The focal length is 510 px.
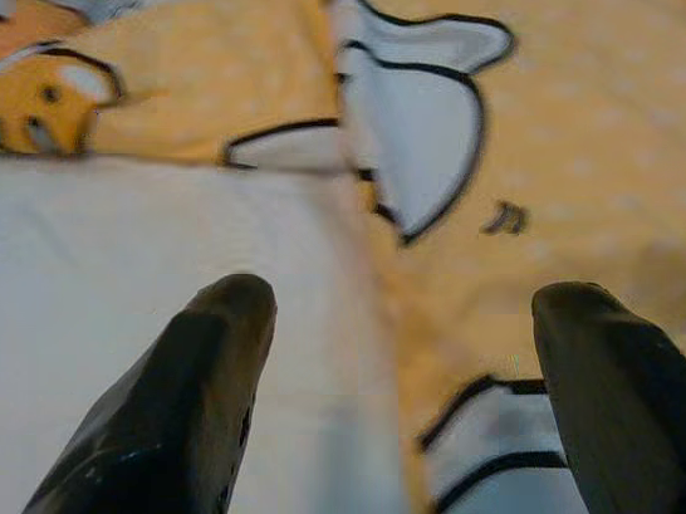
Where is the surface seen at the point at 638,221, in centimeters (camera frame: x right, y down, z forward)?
(13.3, -1.6, 22.4)

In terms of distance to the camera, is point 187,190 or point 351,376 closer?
point 351,376

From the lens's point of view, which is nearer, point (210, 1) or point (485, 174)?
point (485, 174)

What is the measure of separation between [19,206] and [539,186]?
10.44 inches

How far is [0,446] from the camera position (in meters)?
0.201

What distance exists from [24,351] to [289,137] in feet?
0.523

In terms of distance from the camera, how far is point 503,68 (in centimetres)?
26.4

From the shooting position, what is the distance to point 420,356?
20.3 centimetres

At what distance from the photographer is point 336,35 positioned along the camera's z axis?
28.0 cm

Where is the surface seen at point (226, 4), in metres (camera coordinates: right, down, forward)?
(-0.079, -0.171, 0.345)

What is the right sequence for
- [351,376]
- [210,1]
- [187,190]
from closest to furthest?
[351,376] → [187,190] → [210,1]

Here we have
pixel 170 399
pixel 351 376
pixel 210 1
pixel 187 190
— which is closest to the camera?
pixel 170 399

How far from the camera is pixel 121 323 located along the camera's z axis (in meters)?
0.230

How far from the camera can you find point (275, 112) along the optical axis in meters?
0.283

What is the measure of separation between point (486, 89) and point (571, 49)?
54 millimetres

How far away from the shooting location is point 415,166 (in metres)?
0.237

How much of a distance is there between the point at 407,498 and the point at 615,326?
14.4cm

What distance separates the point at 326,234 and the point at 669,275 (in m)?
0.160

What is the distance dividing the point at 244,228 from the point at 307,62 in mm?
109

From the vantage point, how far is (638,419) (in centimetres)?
6.3

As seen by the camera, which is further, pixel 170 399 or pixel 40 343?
pixel 40 343

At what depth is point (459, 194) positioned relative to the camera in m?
0.231

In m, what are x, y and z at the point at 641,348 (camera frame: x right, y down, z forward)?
(0.042, 0.013, 0.069)
